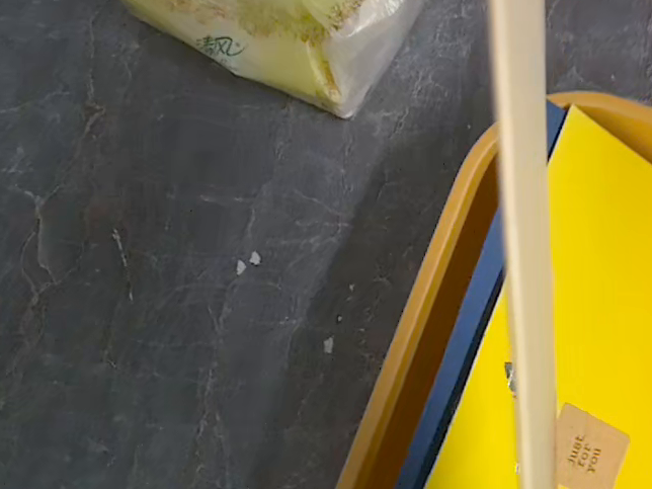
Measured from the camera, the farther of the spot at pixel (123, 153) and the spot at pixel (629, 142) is the spot at pixel (123, 153).
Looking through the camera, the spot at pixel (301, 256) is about 33.2 centimeters away.
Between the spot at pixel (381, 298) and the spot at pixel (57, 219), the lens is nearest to the spot at pixel (381, 298).
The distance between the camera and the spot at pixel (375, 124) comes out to 33.5 centimeters.
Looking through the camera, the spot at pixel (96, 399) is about 34.4 centimeters away.
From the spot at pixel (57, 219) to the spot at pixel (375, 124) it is 15.1 centimeters.
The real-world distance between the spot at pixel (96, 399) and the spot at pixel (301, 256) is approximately 10.3 centimeters.
